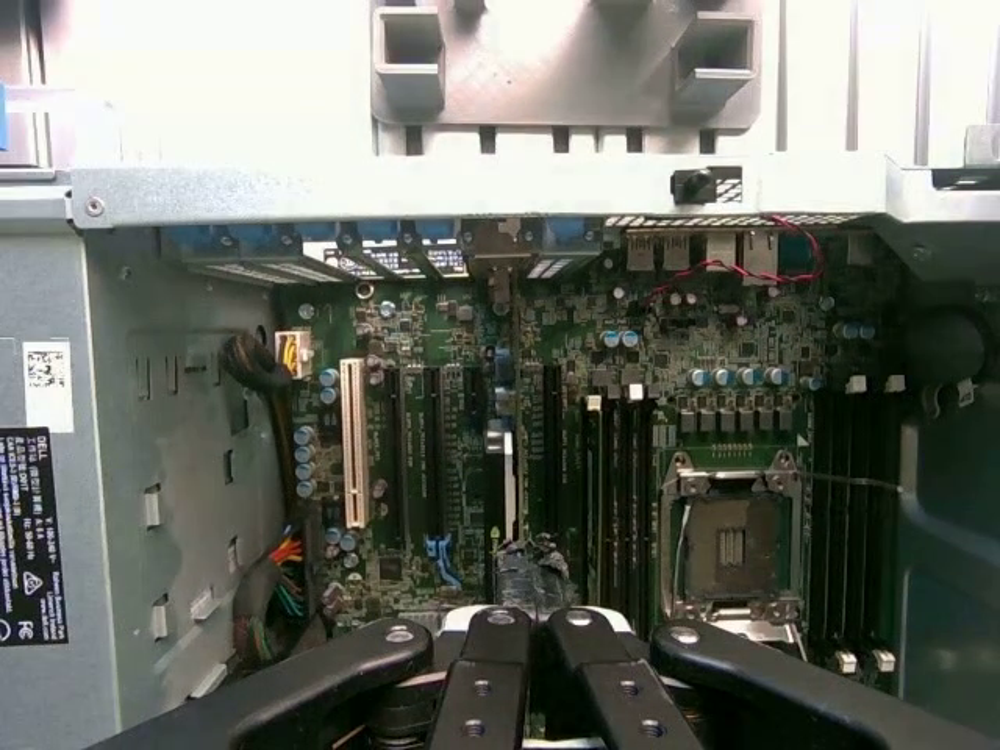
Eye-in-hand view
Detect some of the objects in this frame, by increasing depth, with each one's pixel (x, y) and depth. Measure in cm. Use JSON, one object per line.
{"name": "blue plastic clip", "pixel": [378, 230], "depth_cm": 19.7}
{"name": "blue plastic clip", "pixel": [563, 230], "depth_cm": 20.1}
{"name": "black cable bundle", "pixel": [244, 357], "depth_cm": 25.5}
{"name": "black memory slot", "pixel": [394, 383], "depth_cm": 31.4}
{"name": "black memory slot", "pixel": [644, 410], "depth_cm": 31.5}
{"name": "black memory slot", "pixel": [433, 403], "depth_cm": 31.8}
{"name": "blue plastic clip", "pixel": [438, 549], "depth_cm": 31.8}
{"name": "green computer motherboard", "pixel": [652, 428], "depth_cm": 31.9}
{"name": "black memory slot", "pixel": [552, 428], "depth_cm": 32.1}
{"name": "black memory slot", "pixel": [627, 474], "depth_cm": 32.2}
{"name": "black memory slot", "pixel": [864, 424], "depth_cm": 32.2}
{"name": "black memory slot", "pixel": [841, 416], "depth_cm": 32.2}
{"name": "black memory slot", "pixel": [585, 507], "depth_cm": 32.4}
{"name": "black memory slot", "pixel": [610, 594], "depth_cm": 32.6}
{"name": "black memory slot", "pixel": [882, 510], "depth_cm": 32.8}
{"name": "black memory slot", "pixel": [819, 544], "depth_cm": 32.9}

